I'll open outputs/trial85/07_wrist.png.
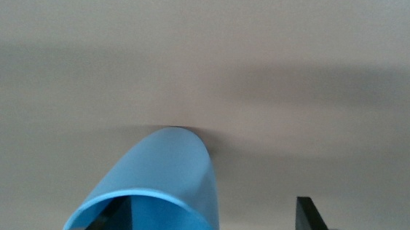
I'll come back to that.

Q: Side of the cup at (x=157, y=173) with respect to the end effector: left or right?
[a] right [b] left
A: b
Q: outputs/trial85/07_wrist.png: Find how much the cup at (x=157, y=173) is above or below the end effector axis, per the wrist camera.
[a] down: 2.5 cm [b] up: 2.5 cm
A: b
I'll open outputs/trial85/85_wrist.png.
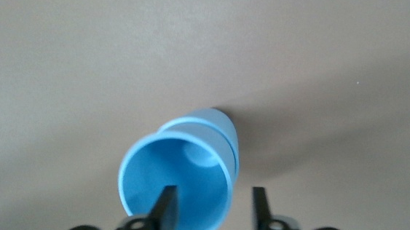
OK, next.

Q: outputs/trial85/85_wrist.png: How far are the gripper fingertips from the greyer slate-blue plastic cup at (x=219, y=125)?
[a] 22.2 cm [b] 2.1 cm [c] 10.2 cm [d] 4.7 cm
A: c
